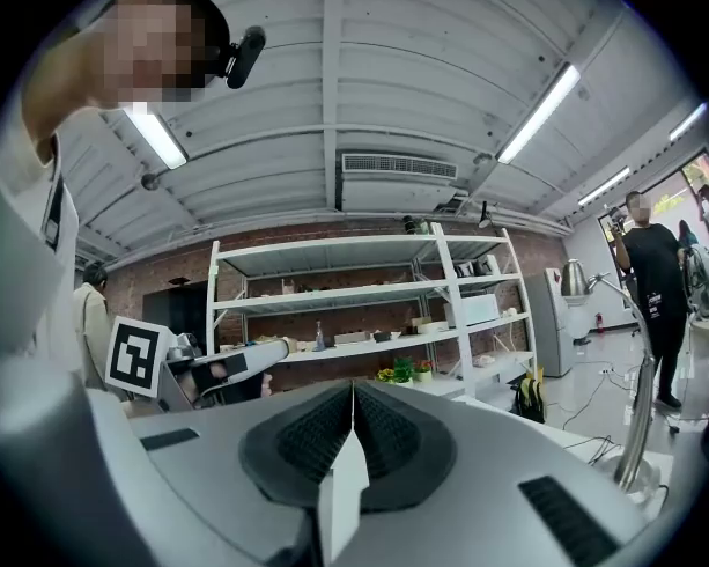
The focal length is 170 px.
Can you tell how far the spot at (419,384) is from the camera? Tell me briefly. Around 1.4 metres.
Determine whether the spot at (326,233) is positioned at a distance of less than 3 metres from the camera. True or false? True
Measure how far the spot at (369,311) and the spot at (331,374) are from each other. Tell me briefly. Best guess: 0.8 metres.
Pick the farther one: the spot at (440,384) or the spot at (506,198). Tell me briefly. I'd go with the spot at (506,198).
